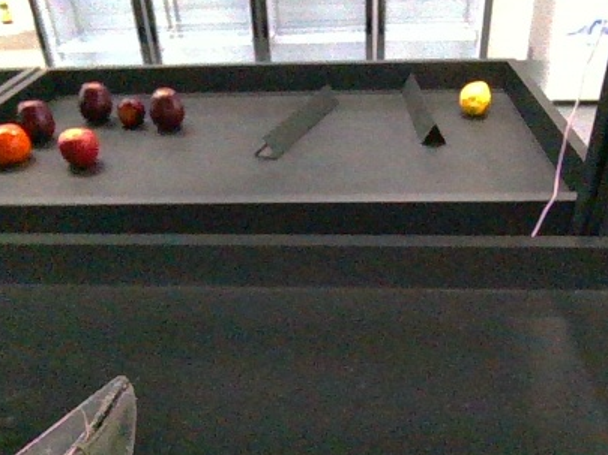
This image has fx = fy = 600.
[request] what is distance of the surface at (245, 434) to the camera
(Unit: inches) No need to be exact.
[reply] About 23 inches.
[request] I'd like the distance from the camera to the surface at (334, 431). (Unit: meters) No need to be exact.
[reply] About 0.59 meters from the camera.
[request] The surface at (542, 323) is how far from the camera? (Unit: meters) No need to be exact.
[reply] Its depth is about 0.73 meters.
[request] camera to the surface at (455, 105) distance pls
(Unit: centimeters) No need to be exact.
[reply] 140 centimeters.
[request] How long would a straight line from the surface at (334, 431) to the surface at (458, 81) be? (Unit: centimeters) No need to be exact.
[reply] About 115 centimeters apart.
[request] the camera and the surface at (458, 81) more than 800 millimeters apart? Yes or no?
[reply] yes
